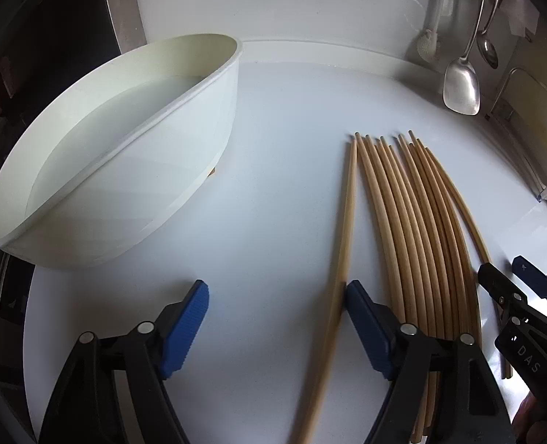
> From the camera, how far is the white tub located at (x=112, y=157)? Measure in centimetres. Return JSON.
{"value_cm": 6.6}
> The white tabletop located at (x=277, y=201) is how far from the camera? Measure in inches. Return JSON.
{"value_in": 6.0}
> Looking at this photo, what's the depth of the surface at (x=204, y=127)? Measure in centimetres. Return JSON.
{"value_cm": 10.8}
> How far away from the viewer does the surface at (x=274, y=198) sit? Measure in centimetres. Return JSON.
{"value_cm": 15.2}
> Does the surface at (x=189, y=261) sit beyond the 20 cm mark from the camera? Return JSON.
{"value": false}
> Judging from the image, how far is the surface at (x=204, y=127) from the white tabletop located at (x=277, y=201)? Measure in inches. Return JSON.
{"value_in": 2.7}
